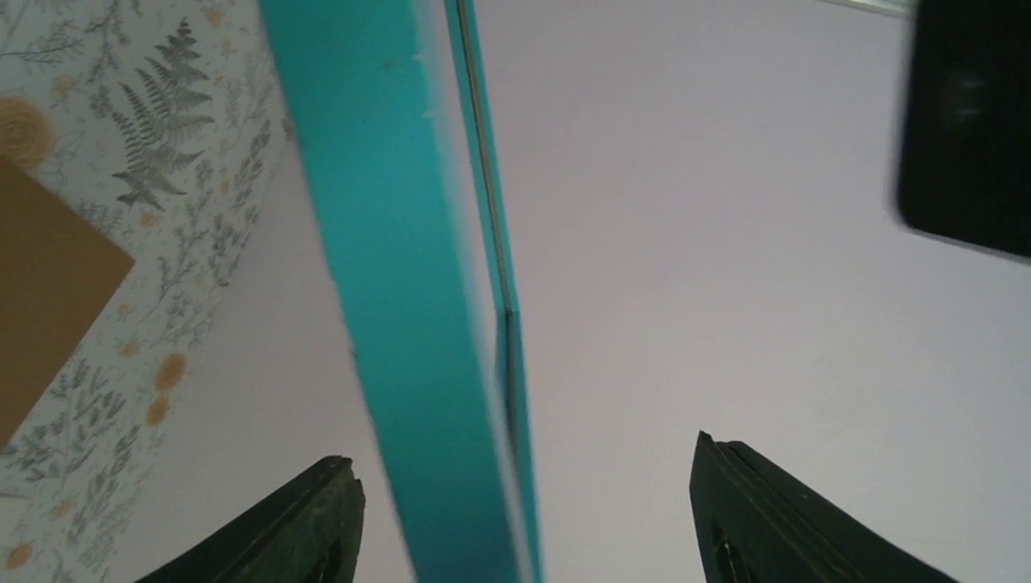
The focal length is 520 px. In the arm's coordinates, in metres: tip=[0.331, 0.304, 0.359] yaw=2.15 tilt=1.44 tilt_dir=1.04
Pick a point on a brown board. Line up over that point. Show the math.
Brown board: pixel (66, 267)
Where the gripper would land: (512, 477)
Gap right in the picture: about -0.030 m
Gap up in the picture: about -0.261 m (as if seen from straight overhead; perspective puts the point's pixel above the landing spot)
Picture right, in the arm's axes = (cos(yaw), sin(yaw)) = (cos(2.15), sin(2.15)) = (-0.547, 0.837)
Picture up, in the arm's axes = (-sin(yaw), cos(yaw)) = (-0.837, -0.547)
Move = gap right * picture right + gap up * picture up = -0.030 * (-0.547, 0.837) + (-0.261) * (-0.837, -0.547) = (0.235, 0.118) m
New position = tip + move = (0.331, 0.304) + (0.235, 0.118) = (0.566, 0.422) m
Length of the move = sqrt(0.235^2 + 0.118^2) = 0.263 m
Already lined up (within 0.02 m)? 0.263 >= 0.02, so no
